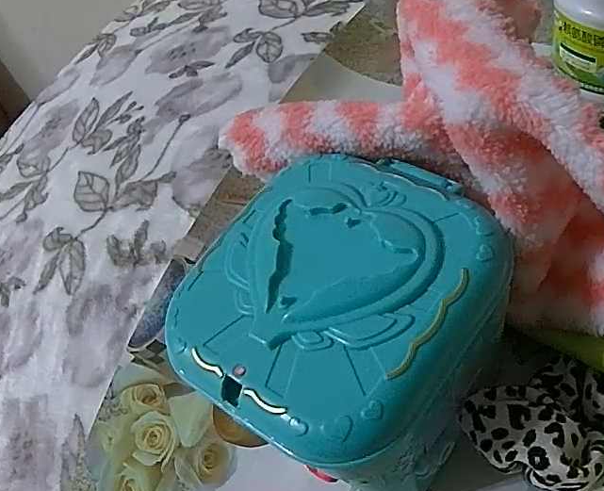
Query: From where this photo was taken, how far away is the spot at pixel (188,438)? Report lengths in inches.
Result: About 8.9 in.
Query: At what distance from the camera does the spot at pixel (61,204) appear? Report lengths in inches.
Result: About 14.6 in.
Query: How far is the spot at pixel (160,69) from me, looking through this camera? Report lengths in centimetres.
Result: About 43.5 cm.
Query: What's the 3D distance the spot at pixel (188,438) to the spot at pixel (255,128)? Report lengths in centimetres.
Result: About 12.5 cm.
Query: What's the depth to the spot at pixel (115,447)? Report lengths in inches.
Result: About 9.1 in.
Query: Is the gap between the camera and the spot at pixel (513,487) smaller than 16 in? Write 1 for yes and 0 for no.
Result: 1
